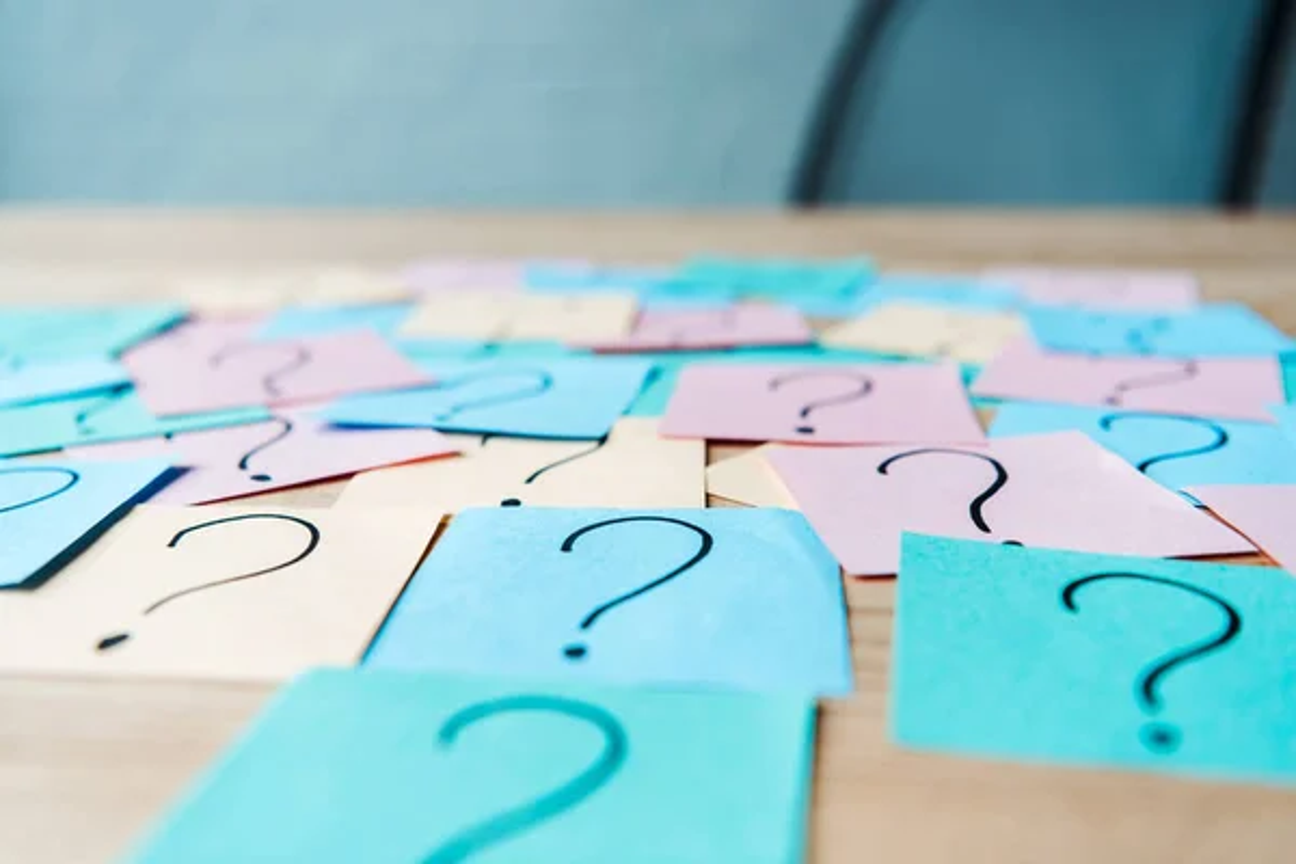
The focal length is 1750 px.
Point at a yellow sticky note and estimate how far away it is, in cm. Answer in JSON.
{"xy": [547, 474], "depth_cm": 36.0}
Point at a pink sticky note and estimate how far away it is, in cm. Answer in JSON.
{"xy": [992, 502], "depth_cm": 33.8}
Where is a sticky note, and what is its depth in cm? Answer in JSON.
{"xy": [625, 599], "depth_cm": 29.8}
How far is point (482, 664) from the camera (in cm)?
28.0
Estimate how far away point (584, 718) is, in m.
0.265
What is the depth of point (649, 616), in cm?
29.2
